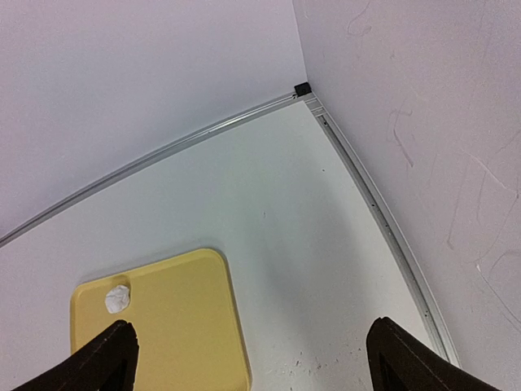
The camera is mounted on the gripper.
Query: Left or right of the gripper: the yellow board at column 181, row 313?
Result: left
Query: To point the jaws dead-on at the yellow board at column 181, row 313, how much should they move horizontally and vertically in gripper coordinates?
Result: left by 0.102 m, down by 0.214 m
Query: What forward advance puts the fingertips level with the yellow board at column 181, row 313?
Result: 0.185 m
